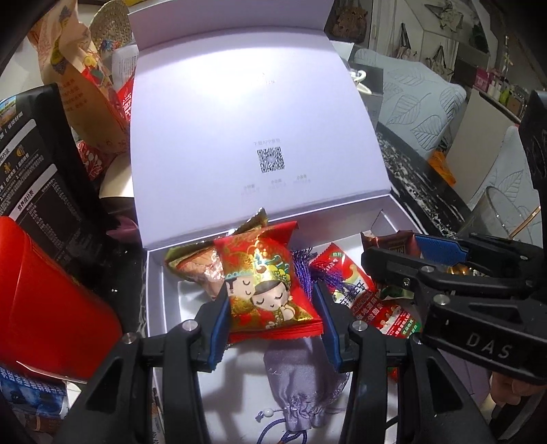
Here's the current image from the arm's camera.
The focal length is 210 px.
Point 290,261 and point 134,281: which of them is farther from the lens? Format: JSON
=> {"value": "point 134,281"}
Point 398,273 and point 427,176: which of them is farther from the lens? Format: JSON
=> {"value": "point 427,176"}
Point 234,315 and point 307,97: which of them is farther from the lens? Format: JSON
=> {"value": "point 307,97"}
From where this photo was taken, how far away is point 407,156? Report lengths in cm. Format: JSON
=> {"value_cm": 33.6}
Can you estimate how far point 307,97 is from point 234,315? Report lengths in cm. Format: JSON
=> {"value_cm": 18.0}
